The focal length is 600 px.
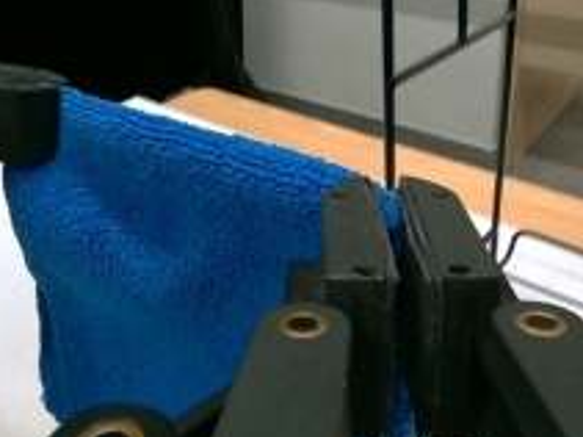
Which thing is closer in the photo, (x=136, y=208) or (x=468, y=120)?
(x=136, y=208)

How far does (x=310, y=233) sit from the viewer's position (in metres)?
0.140

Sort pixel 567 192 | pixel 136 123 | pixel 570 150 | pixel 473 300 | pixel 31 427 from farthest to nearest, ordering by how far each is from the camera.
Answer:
pixel 570 150, pixel 567 192, pixel 31 427, pixel 136 123, pixel 473 300

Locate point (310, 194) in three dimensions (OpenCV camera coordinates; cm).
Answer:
(0.5, -0.5, 13.4)

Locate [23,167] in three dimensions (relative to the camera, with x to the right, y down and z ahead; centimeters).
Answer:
(-8.2, -1.6, 18.8)

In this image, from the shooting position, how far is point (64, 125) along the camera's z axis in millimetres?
183

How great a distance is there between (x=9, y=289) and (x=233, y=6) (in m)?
1.344

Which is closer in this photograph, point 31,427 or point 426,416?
point 426,416

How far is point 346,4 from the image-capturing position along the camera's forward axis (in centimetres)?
167.5

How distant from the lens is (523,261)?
418 mm

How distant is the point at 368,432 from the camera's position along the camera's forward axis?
0.082 metres

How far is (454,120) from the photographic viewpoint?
1633 mm

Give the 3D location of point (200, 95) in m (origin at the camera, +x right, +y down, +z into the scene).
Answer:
(-0.116, -0.159, 0.774)

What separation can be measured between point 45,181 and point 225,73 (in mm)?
1586

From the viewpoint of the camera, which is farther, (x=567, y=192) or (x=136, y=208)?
(x=567, y=192)

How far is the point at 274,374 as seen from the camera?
0.062 meters

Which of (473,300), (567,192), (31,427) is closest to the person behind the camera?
(473,300)

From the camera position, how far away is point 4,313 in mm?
432

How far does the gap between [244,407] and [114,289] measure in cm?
13.8

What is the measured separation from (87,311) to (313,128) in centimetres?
48.8

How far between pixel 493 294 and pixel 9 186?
0.166 metres

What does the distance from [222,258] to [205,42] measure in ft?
5.338

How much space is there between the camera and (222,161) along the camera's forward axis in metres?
0.155
